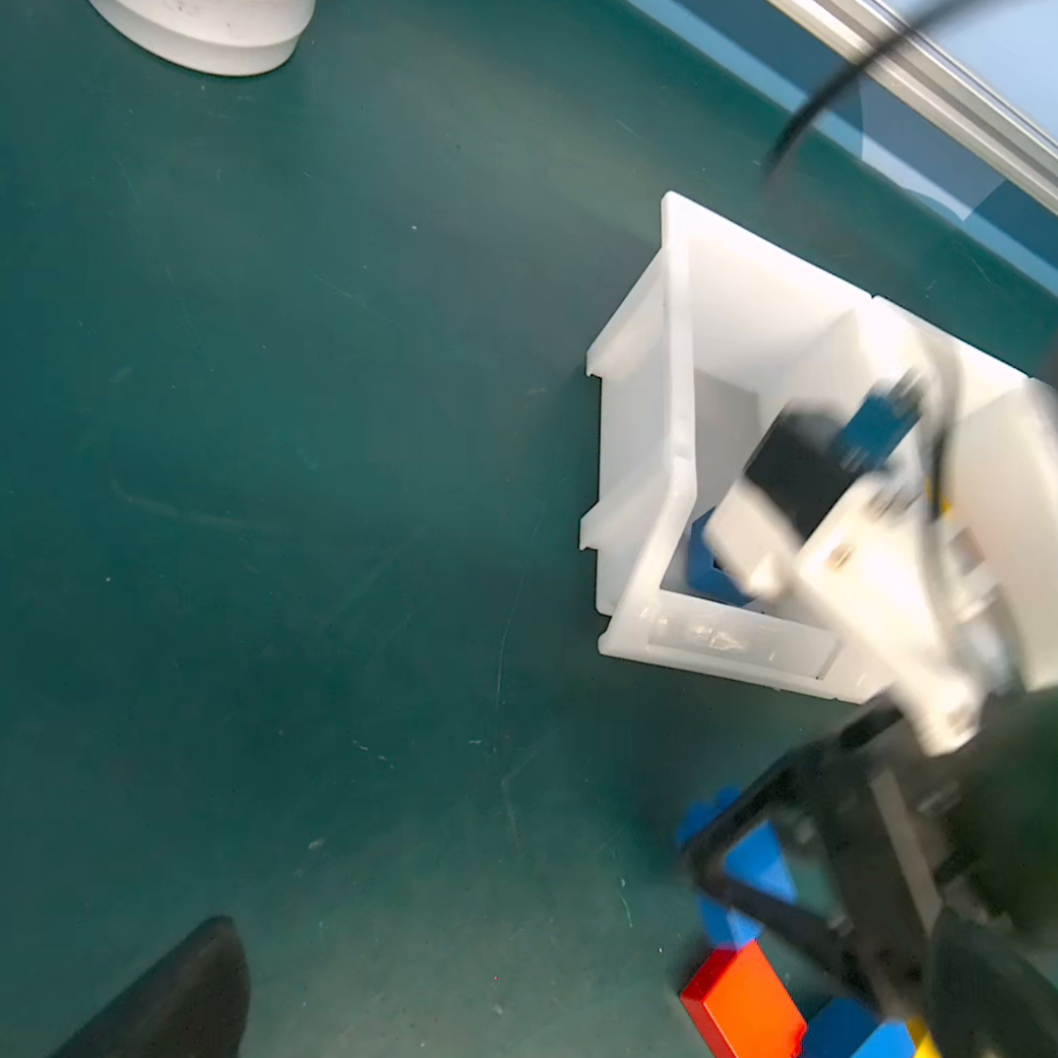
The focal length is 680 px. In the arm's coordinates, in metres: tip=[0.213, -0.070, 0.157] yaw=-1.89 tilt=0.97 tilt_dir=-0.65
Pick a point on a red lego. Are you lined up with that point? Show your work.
Red lego: at (742, 1008)
Spot straight below the gripper: (373, 894)
Gap right in the image ≈ 0.131 m
Gap up in the image ≈ -0.036 m
Image right, in the arm's axes = (cos(yaw), sin(yaw)) = (cos(-1.89), sin(-1.89)) = (-0.314, -0.949)
Image up, in the arm's axes = (-sin(yaw), cos(yaw)) = (0.949, -0.314)
Move = gap right * image right + gap up * image up = 0.131 * (-0.314, -0.949) + (-0.036) * (0.949, -0.314) = (-0.075, -0.113) m
Goal = tip + move = (0.213, -0.070) + (-0.075, -0.113) = (0.138, -0.183) m
Distance to move = sqrt((-0.075)^2 + (-0.113)^2) = 0.136 m
Lined up (within 0.02 m)? 0.136 >= 0.02, so no
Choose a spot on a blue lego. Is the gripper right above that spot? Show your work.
Blue lego: at (857, 1051)
Spot straight below the gripper: (373, 894)
Gap right in the image ≈ 0.167 m
Gap up in the image ≈ -0.048 m
Image right, in the arm's axes = (cos(yaw), sin(yaw)) = (cos(-1.89), sin(-1.89)) = (-0.314, -0.949)
Image up, in the arm's axes = (-sin(yaw), cos(yaw)) = (0.949, -0.314)
Move = gap right * image right + gap up * image up = 0.167 * (-0.314, -0.949) + (-0.048) * (0.949, -0.314) = (-0.098, -0.143) m
Goal = tip + move = (0.213, -0.070) + (-0.098, -0.143) = (0.115, -0.213) m
Distance to move = sqrt((-0.098)^2 + (-0.143)^2) = 0.173 m
Lined up (within 0.02 m)? 0.173 >= 0.02, so no
